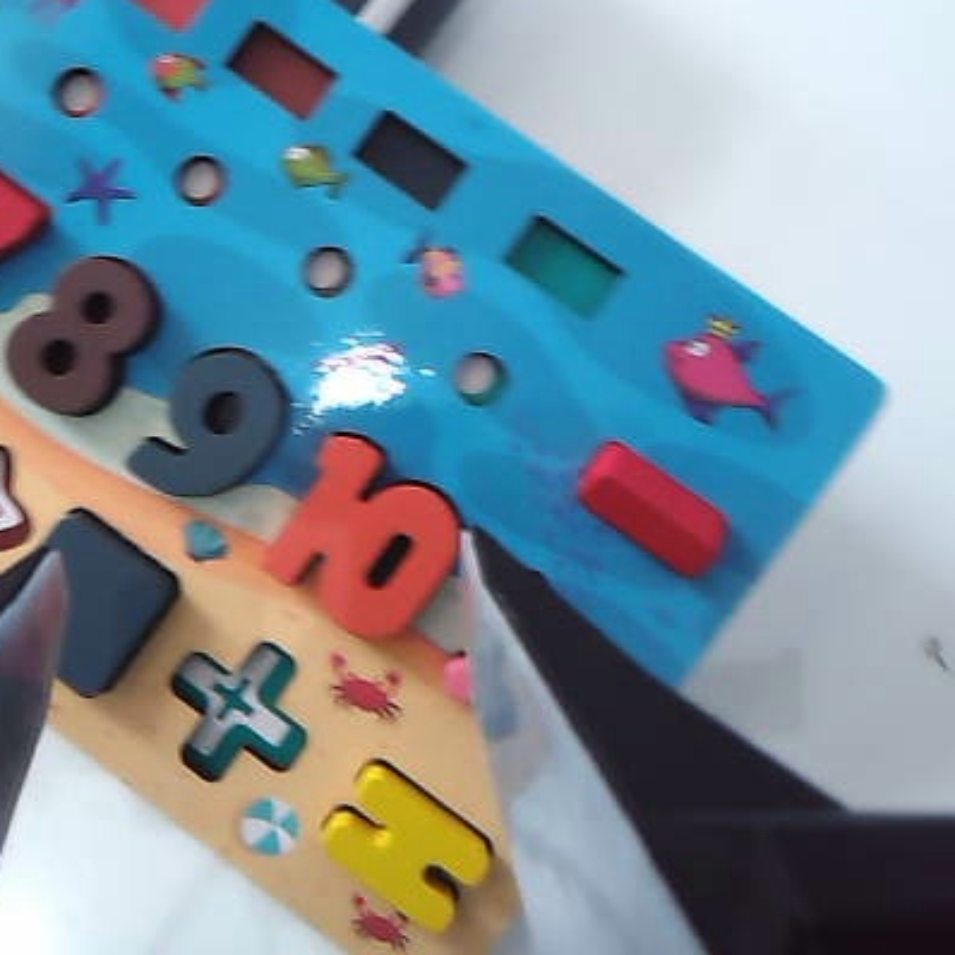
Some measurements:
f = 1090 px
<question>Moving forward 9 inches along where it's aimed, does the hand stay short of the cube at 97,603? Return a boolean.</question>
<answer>False</answer>
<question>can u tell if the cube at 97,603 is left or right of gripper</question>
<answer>Left</answer>
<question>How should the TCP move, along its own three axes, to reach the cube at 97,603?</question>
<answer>Left: 1.7 inches, then down: 3.0 inches, then forward: 3.8 inches</answer>
